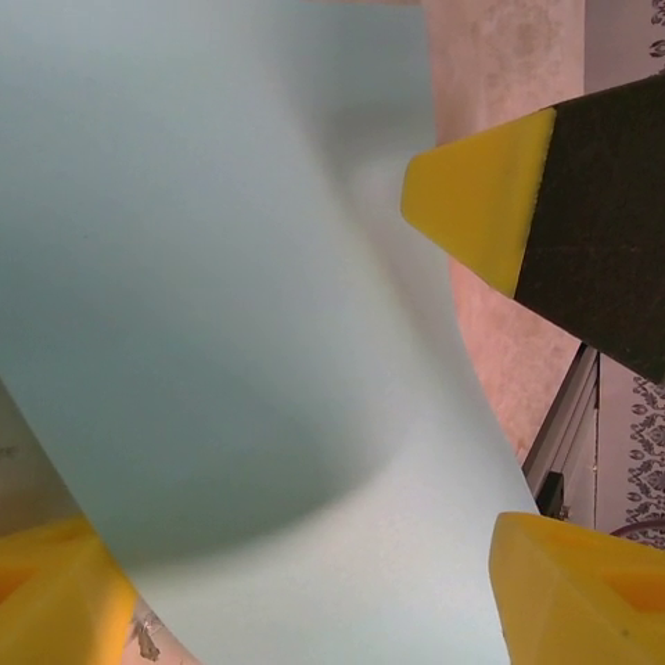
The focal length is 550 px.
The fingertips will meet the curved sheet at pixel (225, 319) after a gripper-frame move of 0.020 metres to the left, 0.023 metres up and 0.040 metres forward.
